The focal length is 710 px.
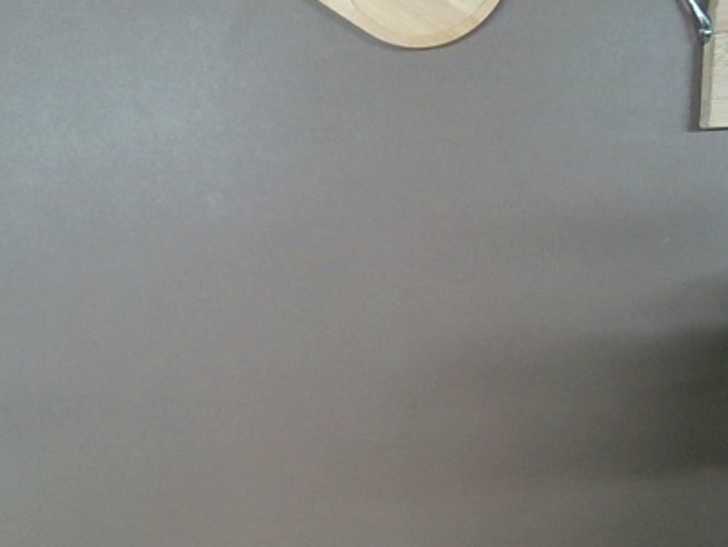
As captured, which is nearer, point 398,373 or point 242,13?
point 242,13

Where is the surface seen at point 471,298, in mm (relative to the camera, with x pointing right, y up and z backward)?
(85, -21, -565)

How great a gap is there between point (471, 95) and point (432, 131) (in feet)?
0.125

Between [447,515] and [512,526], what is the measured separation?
5.8 cm

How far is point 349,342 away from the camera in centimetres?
57.2

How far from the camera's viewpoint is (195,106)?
54.8 cm

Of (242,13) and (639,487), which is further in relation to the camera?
(639,487)

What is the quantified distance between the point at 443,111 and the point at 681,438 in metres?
0.332

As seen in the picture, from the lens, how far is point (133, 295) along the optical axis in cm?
56.9

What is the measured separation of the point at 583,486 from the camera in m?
0.586

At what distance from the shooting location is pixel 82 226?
0.562m

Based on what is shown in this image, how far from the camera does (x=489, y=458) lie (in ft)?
1.917

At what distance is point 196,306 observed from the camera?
0.569m

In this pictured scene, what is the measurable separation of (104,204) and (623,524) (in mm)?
508

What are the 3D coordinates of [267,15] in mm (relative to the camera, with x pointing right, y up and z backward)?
(-71, 189, -538)

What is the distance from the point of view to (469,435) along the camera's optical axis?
58.2cm

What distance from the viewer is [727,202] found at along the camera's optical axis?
0.552 m

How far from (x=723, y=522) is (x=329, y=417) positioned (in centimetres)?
35.2

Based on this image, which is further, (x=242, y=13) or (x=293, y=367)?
(x=293, y=367)

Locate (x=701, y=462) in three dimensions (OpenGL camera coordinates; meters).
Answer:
(0.285, -0.159, -0.582)

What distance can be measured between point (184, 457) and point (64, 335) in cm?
14.2
